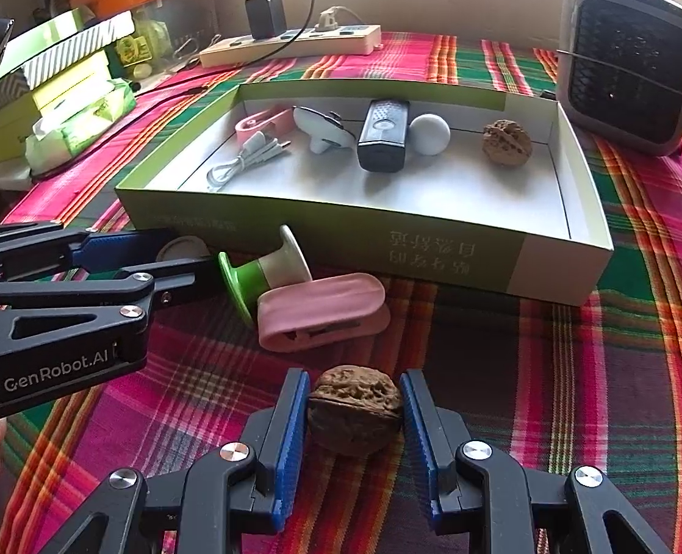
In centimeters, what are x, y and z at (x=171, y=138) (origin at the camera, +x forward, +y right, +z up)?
(20.9, -10.7, 8.8)

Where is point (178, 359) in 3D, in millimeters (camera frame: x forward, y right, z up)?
(146, -69, -35)

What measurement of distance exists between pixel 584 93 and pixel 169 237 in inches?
11.76

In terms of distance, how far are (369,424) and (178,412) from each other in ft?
0.252

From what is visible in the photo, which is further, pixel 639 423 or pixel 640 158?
pixel 640 158

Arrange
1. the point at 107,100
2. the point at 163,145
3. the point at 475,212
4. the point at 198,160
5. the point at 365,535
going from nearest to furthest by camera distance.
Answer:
the point at 365,535, the point at 475,212, the point at 163,145, the point at 198,160, the point at 107,100

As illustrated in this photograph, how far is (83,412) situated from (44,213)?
228 millimetres

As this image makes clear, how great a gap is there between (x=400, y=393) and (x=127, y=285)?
3.72 inches

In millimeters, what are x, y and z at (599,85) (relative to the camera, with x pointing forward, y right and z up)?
(202, 190, 144)

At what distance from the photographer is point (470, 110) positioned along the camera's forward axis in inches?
8.84

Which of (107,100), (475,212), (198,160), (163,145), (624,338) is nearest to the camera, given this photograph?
(624,338)

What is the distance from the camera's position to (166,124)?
0.320 m

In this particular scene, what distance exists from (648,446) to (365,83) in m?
0.261

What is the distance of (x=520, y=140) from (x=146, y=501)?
0.754 ft

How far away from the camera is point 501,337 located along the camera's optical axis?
0.136m

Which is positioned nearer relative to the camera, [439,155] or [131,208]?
[131,208]

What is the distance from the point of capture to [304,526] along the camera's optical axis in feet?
0.324

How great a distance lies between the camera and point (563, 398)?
0.115m

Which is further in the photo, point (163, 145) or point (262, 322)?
point (163, 145)

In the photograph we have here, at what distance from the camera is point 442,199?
0.190 metres

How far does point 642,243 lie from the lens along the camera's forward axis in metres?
0.156

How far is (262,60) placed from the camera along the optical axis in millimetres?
428

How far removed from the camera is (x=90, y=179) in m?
0.277
